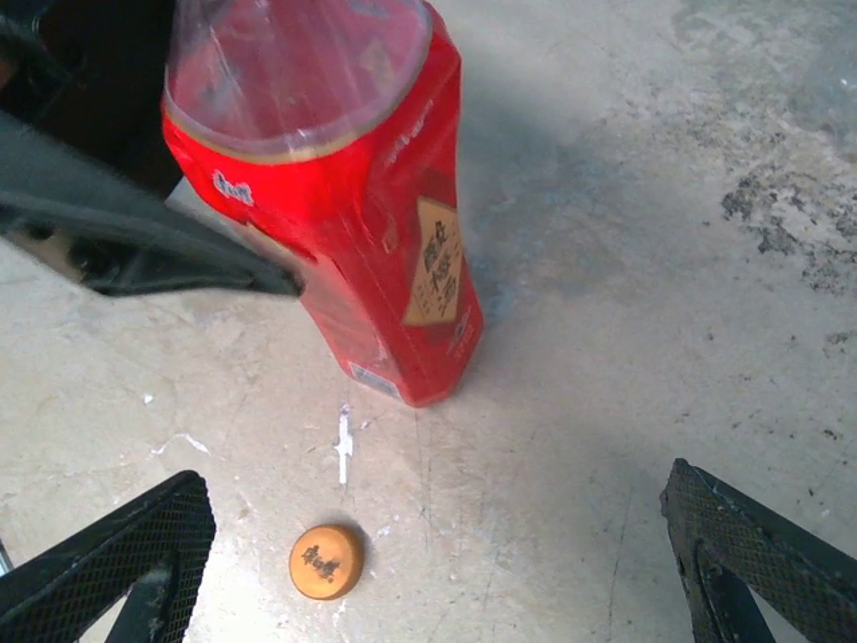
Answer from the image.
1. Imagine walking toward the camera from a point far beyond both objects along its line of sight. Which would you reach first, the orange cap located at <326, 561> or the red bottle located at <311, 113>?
the orange cap
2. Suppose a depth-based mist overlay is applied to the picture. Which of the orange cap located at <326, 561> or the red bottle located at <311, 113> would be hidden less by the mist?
the red bottle
